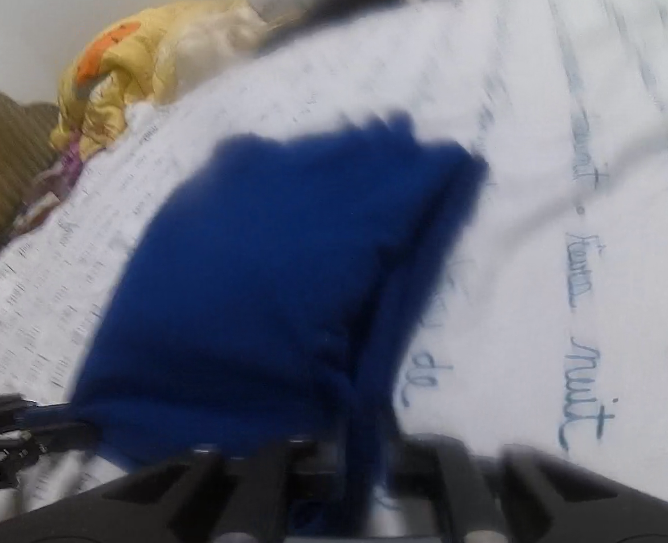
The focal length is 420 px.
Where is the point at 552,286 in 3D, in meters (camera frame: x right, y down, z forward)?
(0.096, 0.005, 0.170)

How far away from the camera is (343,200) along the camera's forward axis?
221mm

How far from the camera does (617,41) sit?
28.8 centimetres

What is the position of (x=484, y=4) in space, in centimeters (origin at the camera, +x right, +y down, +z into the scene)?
(19.9, -38.4, 48.3)

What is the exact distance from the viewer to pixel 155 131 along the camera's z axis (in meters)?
0.700

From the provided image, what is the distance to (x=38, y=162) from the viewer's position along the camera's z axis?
1524 millimetres

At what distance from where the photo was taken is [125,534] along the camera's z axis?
51 mm

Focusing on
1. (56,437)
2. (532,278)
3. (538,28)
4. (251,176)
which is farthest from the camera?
(538,28)

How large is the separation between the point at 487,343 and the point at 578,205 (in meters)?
0.094

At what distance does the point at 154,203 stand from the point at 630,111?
47.7 cm

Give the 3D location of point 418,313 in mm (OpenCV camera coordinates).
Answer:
(38, 19, 189)

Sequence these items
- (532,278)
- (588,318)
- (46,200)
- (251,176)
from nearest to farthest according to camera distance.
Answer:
(588,318) < (532,278) < (251,176) < (46,200)

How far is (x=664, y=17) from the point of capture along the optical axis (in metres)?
0.291

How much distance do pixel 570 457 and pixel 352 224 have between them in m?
0.139

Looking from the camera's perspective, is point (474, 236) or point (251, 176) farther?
point (251, 176)

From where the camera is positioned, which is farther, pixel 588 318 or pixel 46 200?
pixel 46 200

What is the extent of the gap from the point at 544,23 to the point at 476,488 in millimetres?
488

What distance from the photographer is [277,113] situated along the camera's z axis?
47.0 centimetres

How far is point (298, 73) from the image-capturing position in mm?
556

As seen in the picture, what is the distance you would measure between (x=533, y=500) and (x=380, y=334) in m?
0.114

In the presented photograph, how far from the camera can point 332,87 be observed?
0.456m

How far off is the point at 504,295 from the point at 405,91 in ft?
0.854

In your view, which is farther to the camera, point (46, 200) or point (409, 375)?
point (46, 200)
